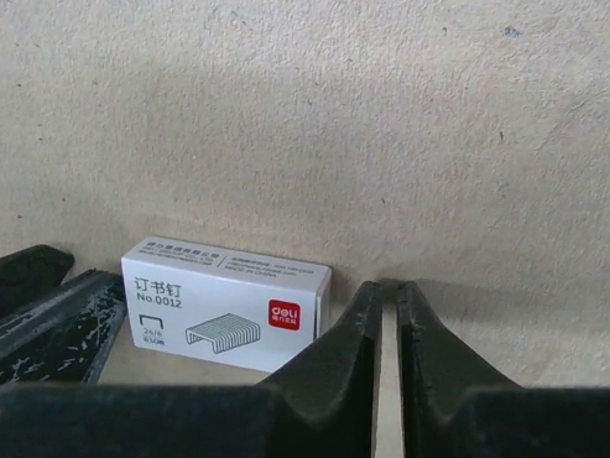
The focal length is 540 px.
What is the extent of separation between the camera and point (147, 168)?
155 millimetres

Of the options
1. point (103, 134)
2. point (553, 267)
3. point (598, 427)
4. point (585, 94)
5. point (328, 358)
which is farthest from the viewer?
point (103, 134)

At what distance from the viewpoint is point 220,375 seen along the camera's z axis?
18.4 centimetres

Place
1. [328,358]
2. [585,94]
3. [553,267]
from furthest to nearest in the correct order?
[553,267], [585,94], [328,358]

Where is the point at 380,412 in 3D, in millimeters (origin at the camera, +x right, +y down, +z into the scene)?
(25, 60, 172)

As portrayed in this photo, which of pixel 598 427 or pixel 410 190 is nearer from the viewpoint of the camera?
pixel 598 427

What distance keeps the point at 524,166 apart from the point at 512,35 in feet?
0.100

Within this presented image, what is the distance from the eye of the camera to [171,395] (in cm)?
3.6

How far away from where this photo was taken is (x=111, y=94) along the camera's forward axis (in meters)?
0.148

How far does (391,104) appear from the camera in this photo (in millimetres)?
127

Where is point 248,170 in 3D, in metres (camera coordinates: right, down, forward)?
(-0.014, -0.015, 0.146)

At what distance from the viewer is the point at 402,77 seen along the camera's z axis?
0.123 meters

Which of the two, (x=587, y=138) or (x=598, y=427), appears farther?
(x=587, y=138)

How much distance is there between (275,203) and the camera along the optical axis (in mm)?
148

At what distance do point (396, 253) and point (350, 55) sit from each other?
0.053m

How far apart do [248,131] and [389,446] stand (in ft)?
0.373

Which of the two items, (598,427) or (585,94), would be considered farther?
(585,94)

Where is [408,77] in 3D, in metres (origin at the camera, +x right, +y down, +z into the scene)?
(0.024, -0.035, 0.123)

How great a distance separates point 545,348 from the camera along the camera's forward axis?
5.67 inches

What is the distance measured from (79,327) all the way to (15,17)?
7.9 cm

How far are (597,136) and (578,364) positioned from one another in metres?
0.068

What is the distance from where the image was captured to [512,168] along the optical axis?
0.408ft

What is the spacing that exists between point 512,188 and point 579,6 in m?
0.043
